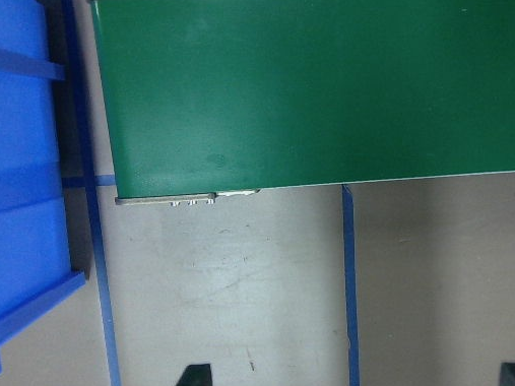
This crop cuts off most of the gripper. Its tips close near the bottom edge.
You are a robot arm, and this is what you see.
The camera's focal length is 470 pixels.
What lateral offset do the fingertips have to make up to be aligned with the blue bin near (x=35, y=278) in millimeters? Answer in a sentence. -> In the left-right direction, the blue bin near (x=35, y=278) is displaced from the claw by 248mm to the left.
How far is the blue bin near (x=35, y=278) in front of your fingers, counting only the gripper's forward direction in millimeters? Answer in a sentence. -> The approach-axis offset between the TCP and the blue bin near (x=35, y=278) is 220mm.
